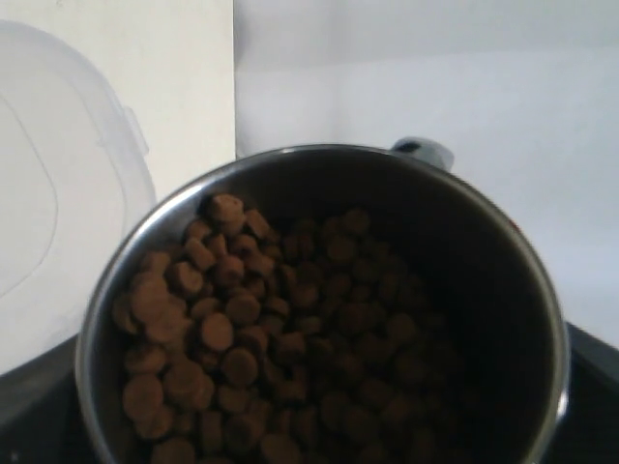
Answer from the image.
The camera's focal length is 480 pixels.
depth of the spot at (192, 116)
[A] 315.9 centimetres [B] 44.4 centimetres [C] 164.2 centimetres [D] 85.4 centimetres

B

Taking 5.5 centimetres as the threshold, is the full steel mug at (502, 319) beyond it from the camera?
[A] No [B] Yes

B

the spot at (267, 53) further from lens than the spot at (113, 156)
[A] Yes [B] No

A

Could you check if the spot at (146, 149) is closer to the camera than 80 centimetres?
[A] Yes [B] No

A

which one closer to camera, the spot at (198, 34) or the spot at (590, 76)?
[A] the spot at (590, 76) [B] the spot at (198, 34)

A

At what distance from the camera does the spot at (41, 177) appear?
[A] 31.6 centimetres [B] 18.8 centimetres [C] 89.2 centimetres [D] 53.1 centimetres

A

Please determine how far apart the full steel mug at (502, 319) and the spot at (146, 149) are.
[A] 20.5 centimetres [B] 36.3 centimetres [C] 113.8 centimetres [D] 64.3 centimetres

B

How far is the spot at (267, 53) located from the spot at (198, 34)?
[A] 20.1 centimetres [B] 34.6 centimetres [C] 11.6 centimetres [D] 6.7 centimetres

D

